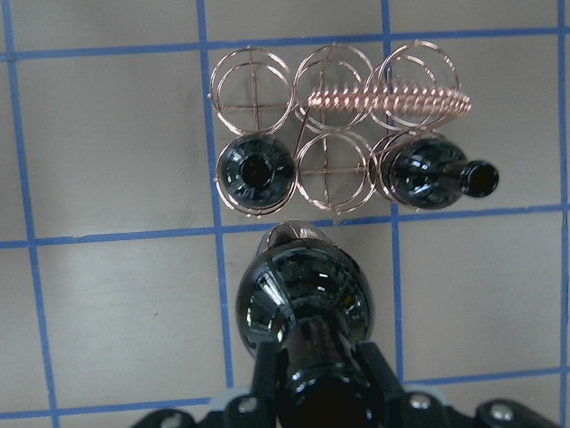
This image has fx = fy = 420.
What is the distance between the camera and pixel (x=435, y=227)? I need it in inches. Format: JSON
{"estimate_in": 22.5}
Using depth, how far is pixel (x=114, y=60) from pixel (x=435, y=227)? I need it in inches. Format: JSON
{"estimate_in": 18.6}
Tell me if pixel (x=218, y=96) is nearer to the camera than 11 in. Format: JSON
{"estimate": false}
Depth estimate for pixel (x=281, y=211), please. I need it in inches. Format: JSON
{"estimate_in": 22.0}
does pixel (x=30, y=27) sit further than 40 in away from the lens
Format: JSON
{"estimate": false}
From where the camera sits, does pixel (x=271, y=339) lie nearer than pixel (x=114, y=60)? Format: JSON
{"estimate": true}
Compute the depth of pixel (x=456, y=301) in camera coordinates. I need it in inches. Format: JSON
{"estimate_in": 23.0}
